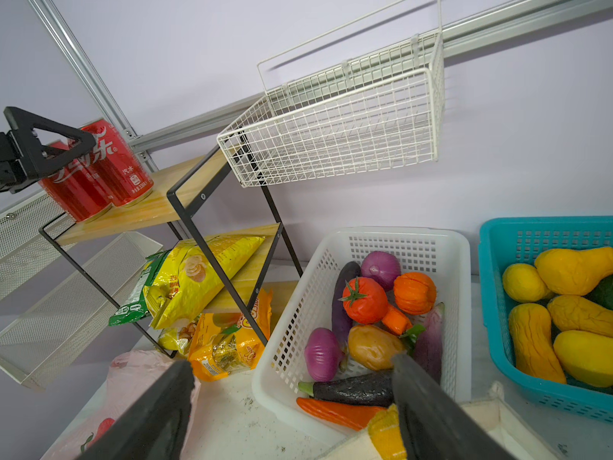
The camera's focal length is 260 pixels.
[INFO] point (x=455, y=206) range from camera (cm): 47.1
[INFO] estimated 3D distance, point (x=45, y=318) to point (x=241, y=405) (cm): 46.1
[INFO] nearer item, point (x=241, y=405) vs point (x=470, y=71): point (x=470, y=71)
